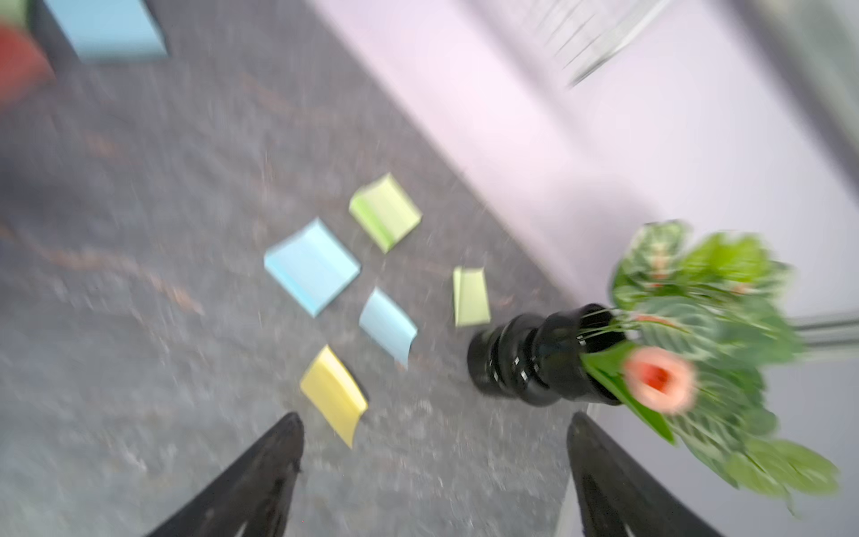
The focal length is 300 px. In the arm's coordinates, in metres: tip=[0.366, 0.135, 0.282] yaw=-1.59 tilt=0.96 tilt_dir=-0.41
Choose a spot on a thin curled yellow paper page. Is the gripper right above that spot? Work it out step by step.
Thin curled yellow paper page: at (333, 393)
Going straight down, the gripper lands at: (307, 406)
Offset right in the image ~ 0.025 m
Offset up in the image ~ 0.011 m
Image right, in the arm's axes = (cos(yaw), sin(yaw)) = (cos(-1.59), sin(-1.59)) = (-0.019, -1.000)
Image up, in the arm's axes = (-sin(yaw), cos(yaw)) = (1.000, -0.019)
Move = offset right * image right + offset up * image up = 0.025 * (-0.019, -1.000) + 0.011 * (1.000, -0.019) = (0.011, -0.025) m
Target = tip + move = (0.366, 0.135) + (0.011, -0.025) = (0.377, 0.110) m
Distance to move = sqrt(0.011**2 + (-0.025)**2) = 0.027 m
Lined up (within 0.02 m)? 0.027 >= 0.02, so no
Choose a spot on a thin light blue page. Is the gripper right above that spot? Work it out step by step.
Thin light blue page: at (388, 325)
Going straight down, the gripper lands at: (307, 406)
Offset right in the image ~ 0.085 m
Offset up in the image ~ 0.089 m
Image right, in the arm's axes = (cos(yaw), sin(yaw)) = (cos(-1.59), sin(-1.59)) = (-0.019, -1.000)
Image up, in the arm's axes = (-sin(yaw), cos(yaw)) = (1.000, -0.019)
Move = offset right * image right + offset up * image up = 0.085 * (-0.019, -1.000) + 0.089 * (1.000, -0.019) = (0.087, -0.087) m
Target = tip + move = (0.366, 0.135) + (0.087, -0.087) = (0.453, 0.048) m
Distance to move = sqrt(0.087**2 + (-0.087)**2) = 0.123 m
Lined up (within 0.02 m)? 0.123 >= 0.02, so no
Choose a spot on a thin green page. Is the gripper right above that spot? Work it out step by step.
Thin green page: at (470, 297)
Going straight down, the gripper lands at: (307, 406)
Offset right in the image ~ 0.217 m
Offset up in the image ~ 0.142 m
Image right, in the arm's axes = (cos(yaw), sin(yaw)) = (cos(-1.59), sin(-1.59)) = (-0.019, -1.000)
Image up, in the arm's axes = (-sin(yaw), cos(yaw)) = (1.000, -0.019)
Move = offset right * image right + offset up * image up = 0.217 * (-0.019, -1.000) + 0.142 * (1.000, -0.019) = (0.138, -0.220) m
Target = tip + move = (0.366, 0.135) + (0.138, -0.220) = (0.504, -0.085) m
Distance to move = sqrt(0.138**2 + (-0.220)**2) = 0.260 m
Lined up (within 0.02 m)? 0.260 >= 0.02, so no
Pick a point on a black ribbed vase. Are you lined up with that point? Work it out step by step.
Black ribbed vase: at (530, 357)
Going straight down, the gripper lands at: (307, 406)
Offset right in the image ~ 0.219 m
Offset up in the image ~ 0.049 m
Image right, in the arm's axes = (cos(yaw), sin(yaw)) = (cos(-1.59), sin(-1.59)) = (-0.019, -1.000)
Image up, in the arm's axes = (-sin(yaw), cos(yaw)) = (1.000, -0.019)
Move = offset right * image right + offset up * image up = 0.219 * (-0.019, -1.000) + 0.049 * (1.000, -0.019) = (0.045, -0.220) m
Target = tip + move = (0.366, 0.135) + (0.045, -0.220) = (0.411, -0.085) m
Distance to move = sqrt(0.045**2 + (-0.220)**2) = 0.225 m
Lined up (within 0.02 m)? 0.225 >= 0.02, so no
